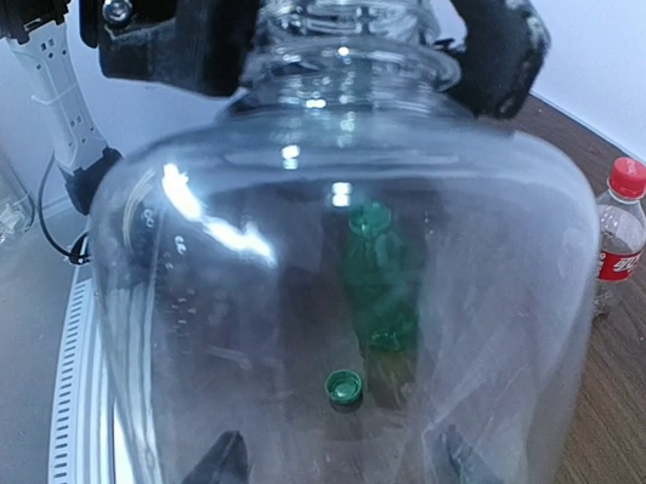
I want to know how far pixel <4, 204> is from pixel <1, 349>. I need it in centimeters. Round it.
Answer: 39 centimeters
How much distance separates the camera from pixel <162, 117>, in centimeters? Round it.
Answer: 71 centimeters
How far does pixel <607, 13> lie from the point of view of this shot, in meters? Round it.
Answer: 0.44 meters
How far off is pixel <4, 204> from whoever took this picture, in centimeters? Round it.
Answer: 68 centimeters
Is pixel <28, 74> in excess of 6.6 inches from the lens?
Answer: yes
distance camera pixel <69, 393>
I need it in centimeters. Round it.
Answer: 39 centimeters
